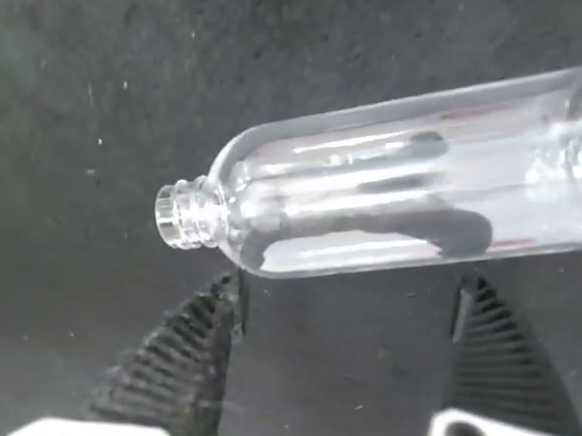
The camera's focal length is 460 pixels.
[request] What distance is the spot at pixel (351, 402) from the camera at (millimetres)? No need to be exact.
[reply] I'd say 188 mm.
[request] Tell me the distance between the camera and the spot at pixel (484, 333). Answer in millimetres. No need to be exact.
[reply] 101 mm or so.
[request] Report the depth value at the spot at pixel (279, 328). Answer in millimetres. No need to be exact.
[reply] 174 mm.
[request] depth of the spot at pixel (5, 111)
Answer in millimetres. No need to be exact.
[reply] I'd estimate 149 mm.
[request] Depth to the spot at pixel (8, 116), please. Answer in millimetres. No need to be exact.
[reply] Maybe 149 mm.
